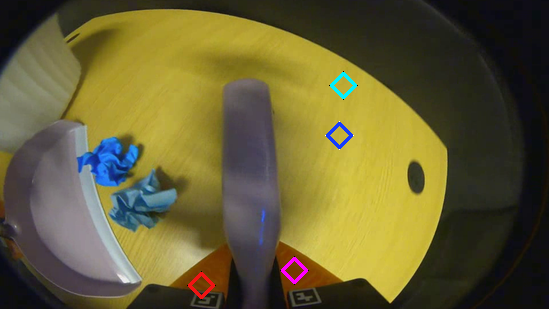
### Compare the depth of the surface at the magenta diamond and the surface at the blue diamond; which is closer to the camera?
I'd say the surface at the magenta diamond.

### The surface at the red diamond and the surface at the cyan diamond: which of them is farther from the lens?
The farther one is the surface at the cyan diamond.

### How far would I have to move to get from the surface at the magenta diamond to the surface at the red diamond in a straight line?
About 5.2 cm, straight-line.

